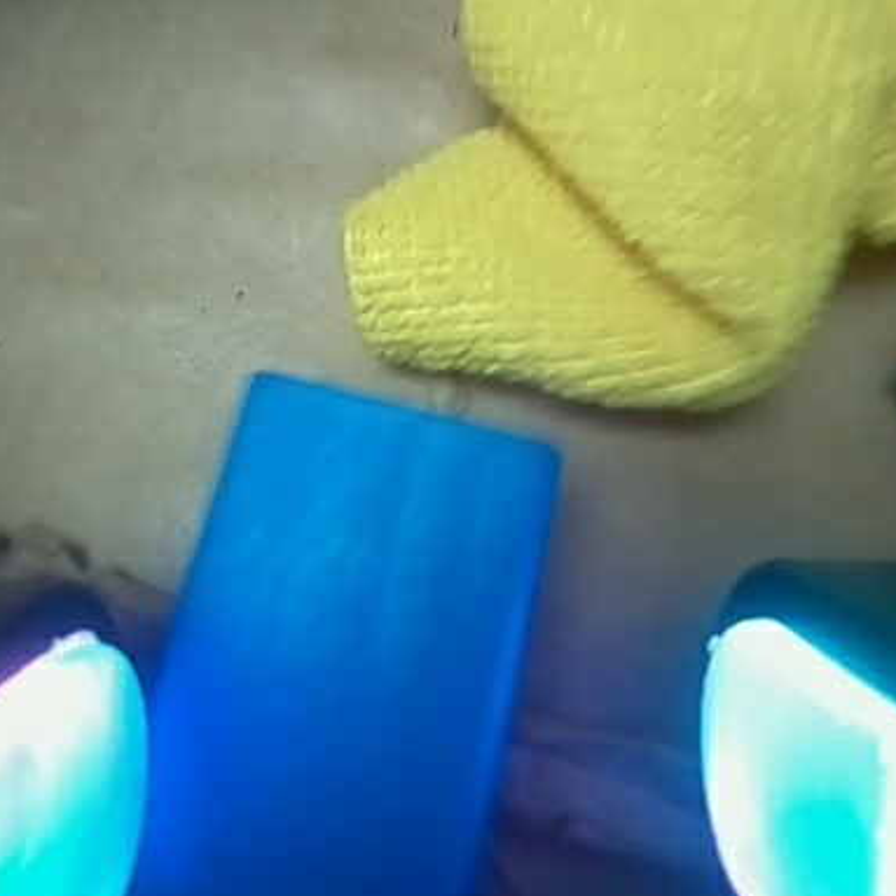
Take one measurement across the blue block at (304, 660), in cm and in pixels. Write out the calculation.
True span ≈ 2.9 cm
Opposite edges: (172, 635), (514, 702)
Span in the image = √((514 − 172)² + (702 − 635)²) = 349 px
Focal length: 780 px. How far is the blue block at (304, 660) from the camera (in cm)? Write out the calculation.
Depth = focal length × true span / span in the image = 780 × 2.9 / 349 = 6.5 cm
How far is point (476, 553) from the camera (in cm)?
6.5
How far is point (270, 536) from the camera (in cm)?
6.6
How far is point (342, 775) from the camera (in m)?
0.061
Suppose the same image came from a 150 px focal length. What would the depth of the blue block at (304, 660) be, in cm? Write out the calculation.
Depth = focal length × true span / span in the image = 150 × 2.9 / 349 = 1.2 cm
